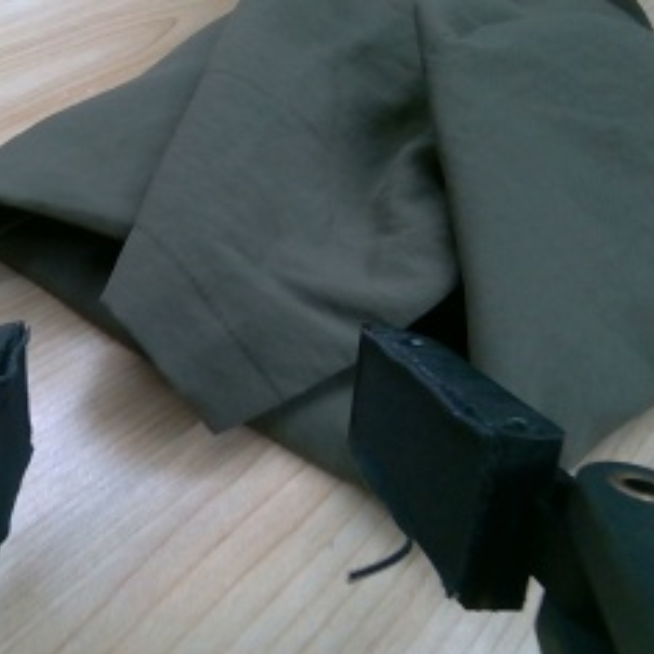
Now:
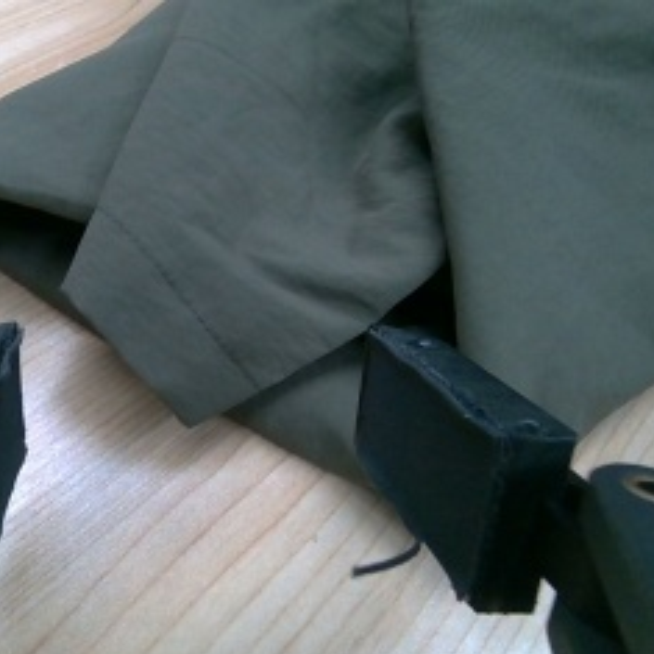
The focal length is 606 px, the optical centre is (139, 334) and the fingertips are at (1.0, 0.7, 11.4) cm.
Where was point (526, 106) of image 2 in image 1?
[533, 142]
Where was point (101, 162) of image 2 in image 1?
[138, 183]
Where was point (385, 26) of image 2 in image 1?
[400, 65]
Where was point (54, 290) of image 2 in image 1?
[91, 302]
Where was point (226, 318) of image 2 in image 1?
[254, 331]
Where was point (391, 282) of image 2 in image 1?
[407, 302]
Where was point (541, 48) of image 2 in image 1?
[545, 90]
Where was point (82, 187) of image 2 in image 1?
[120, 206]
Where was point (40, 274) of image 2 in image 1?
[74, 286]
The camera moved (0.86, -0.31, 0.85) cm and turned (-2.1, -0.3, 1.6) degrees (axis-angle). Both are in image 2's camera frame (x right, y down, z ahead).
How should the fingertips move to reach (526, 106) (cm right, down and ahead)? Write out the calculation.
Match in image 1: (533, 142)
Lens distortion: small, but the parallax is too slight for a reliable depth
Depth ≈ 14.9 cm
Right of the camera = (x − centre x) × depth / focal length = (526 − 139) × 14.9 / 606 = 9.5 cm
Down from the camera = (y − centre y) × depth / focal length = (106 − 334) × 14.9 / 606 = -5.6 cm
Offset = (right, down, depth) − fingertips = (9.5, -5.6, 14.9) − (1.0, 0.7, 11.4) = (8.5, -6.3, 3.5) cm
Would the fingertips close on that exact spot? no
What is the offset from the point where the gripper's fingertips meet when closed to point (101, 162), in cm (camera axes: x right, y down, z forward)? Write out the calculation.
Match in image 1: (138, 183)
Lens distortion: small
Corrected for the turn = (138, 183) rotated by (2.1, 0.3, -1.6) degrees = (137, 159)
Disparity in x = 137 − 101 = 36 px
Pixels from centre = 137 − 139 = -2 px
Depth = (focal length × move right − pixels from centre × move ahead) / disparity = (606 × 0.86 − (-2) × 0.85) / 36 = (521.16 − (-1.7)) / 36 = 522.86 / 36 = 14.5 cm
Right of the camera = (x − centre x) × depth / focal length = (101 − 139) × 14.5 / 606 = -0.9 cm
Down from the camera = (y − centre y) × depth / focal length = (162 − 334) × 14.5 / 606 = -4.1 cm
Offset = (right, down, depth) − fingertips = (-0.9, -4.1, 14.5) − (1.0, 0.7, 11.4) = (-1.9, -4.8, 3.1) cm
Would the fingertips close on that exact spot? no
